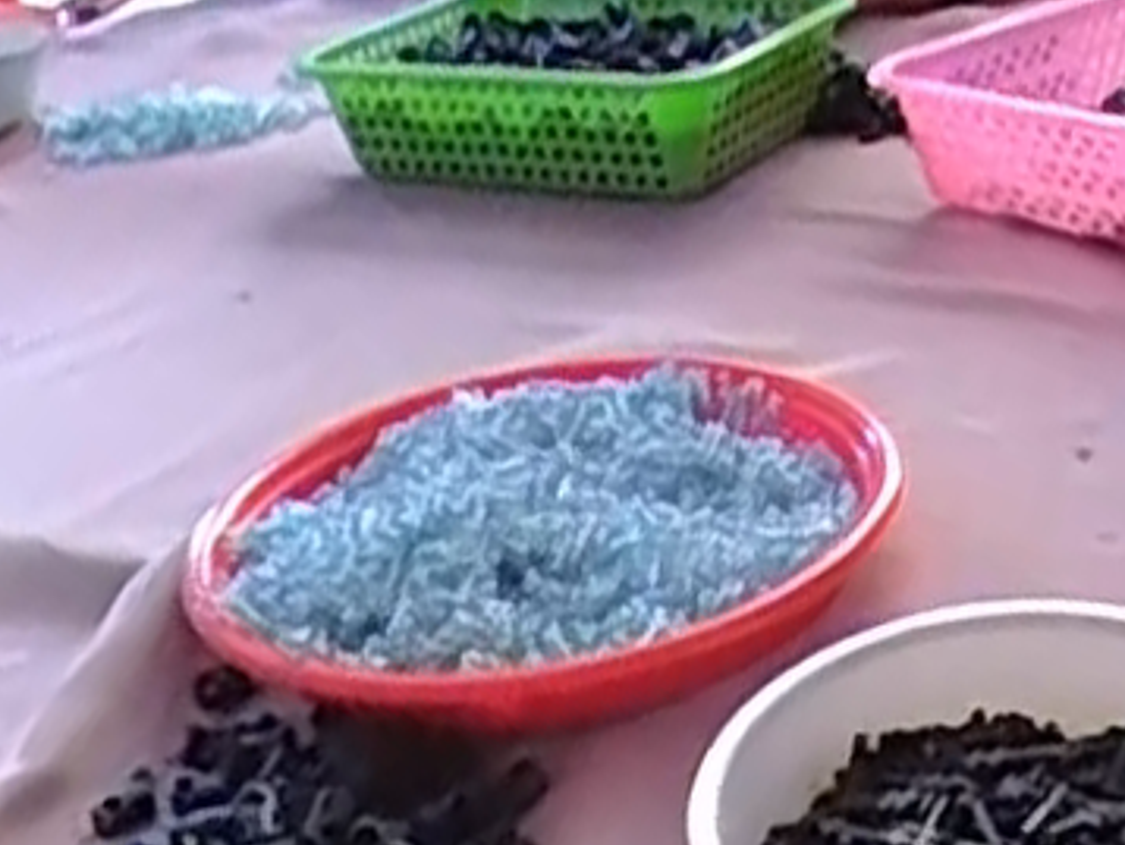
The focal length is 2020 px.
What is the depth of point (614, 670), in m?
0.71
